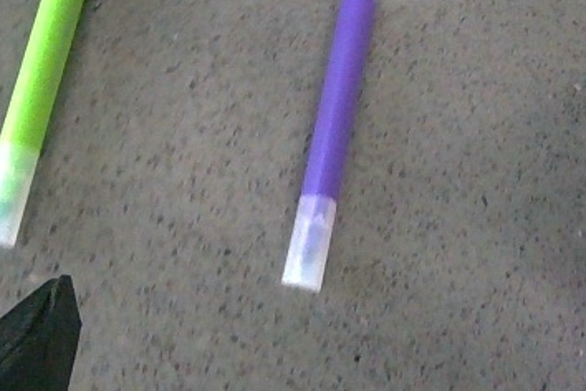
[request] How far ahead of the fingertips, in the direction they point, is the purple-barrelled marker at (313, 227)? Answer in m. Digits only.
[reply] 0.132
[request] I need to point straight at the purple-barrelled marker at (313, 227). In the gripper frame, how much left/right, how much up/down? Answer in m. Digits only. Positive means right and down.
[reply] [0.007, 0.082]
